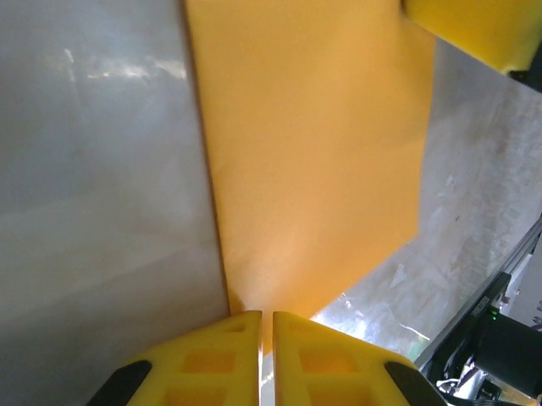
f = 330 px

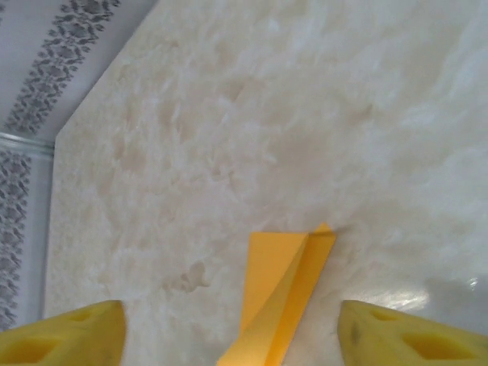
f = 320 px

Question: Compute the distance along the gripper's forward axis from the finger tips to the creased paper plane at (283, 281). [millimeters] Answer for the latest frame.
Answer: about 107 millimetres

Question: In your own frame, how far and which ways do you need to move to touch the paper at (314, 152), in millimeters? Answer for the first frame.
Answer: right 12 millimetres, up 45 millimetres and forward 19 millimetres

